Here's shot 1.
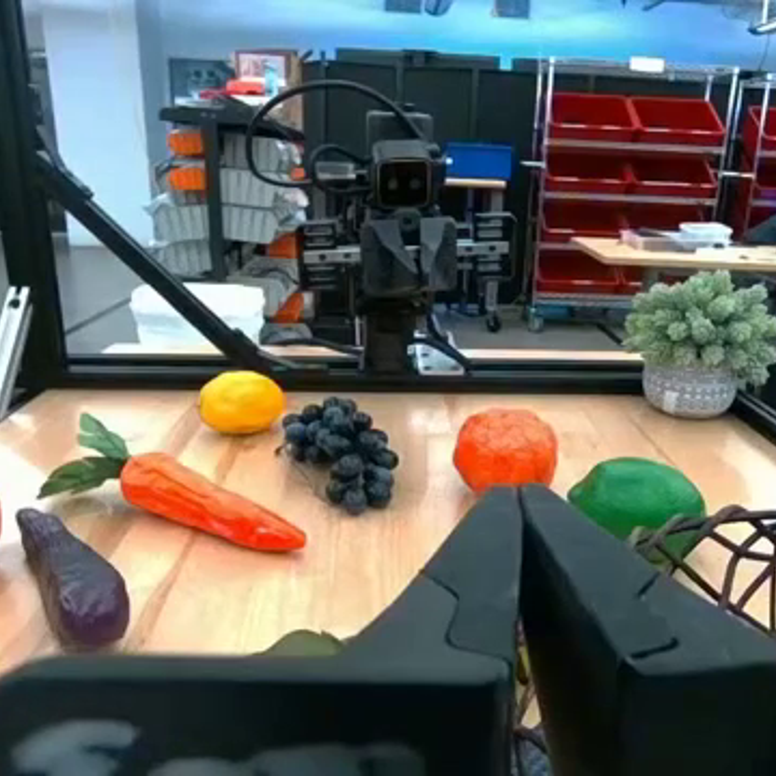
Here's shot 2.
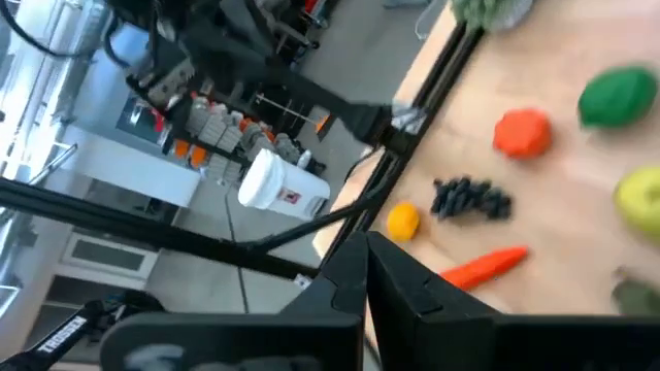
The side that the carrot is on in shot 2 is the right.
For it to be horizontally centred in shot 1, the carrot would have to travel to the right.
